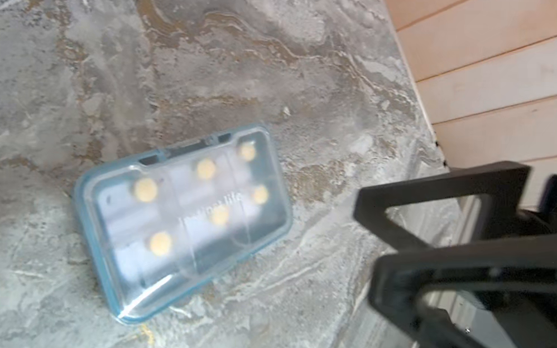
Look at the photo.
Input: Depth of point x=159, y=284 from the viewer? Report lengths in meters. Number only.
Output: 0.191
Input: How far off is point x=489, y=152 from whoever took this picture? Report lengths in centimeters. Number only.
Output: 50.0
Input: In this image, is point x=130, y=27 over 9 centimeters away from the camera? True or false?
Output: true
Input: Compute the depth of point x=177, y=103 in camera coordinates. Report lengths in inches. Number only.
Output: 8.3
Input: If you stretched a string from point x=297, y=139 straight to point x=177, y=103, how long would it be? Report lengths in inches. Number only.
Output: 3.8
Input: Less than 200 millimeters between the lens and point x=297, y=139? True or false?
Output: false
